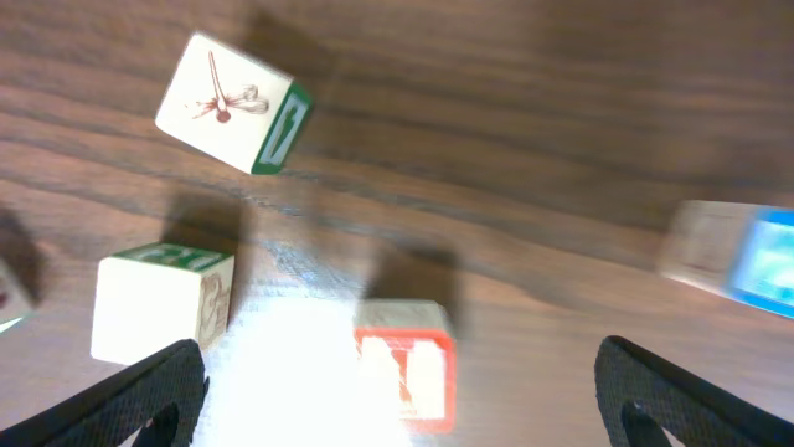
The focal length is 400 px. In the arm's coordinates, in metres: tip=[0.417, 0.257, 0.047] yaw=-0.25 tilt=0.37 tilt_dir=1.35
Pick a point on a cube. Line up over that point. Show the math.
Cube: at (403, 330)
Where the gripper would land: (393, 333)
Offset right in the image ≈ 0.003 m
Offset up in the image ≈ 0.001 m
Image right, in the arm's axes = (cos(yaw), sin(yaw)) = (cos(-0.25), sin(-0.25)) = (0.969, -0.247)
Image up, in the arm's axes = (-sin(yaw), cos(yaw)) = (0.247, 0.969)
Move = offset right × image right + offset up × image up = 0.003 × (0.969, -0.247) + 0.001 × (0.247, 0.969) = (0.003, 0.000) m
New position = tip + move = (0.417, 0.257) + (0.003, 0.000) = (0.420, 0.257) m
Distance to move = √(0.003² + 0.000²) = 0.003 m
Lined up before the move (within 0.02 m)? 0.003 < 0.02, so yes
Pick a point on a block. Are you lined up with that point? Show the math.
Block: at (236, 107)
Where the gripper would land: (393, 333)
Offset right in the image ≈ -0.046 m
Offset up in the image ≈ 0.066 m
Image right, in the arm's axes = (cos(yaw), sin(yaw)) = (cos(-0.25), sin(-0.25)) = (0.969, -0.247)
Image up, in the arm's axes = (-sin(yaw), cos(yaw)) = (0.247, 0.969)
Move = offset right × image right + offset up × image up = -0.046 × (0.969, -0.247) + 0.066 × (0.247, 0.969) = (-0.028, 0.075) m
New position = tip + move = (0.417, 0.257) + (-0.028, 0.075) = (0.389, 0.332) m
Distance to move = √((-0.028)² + 0.075²) = 0.080 m
Lined up (within 0.02 m)? 0.080 ≥ 0.02, so no
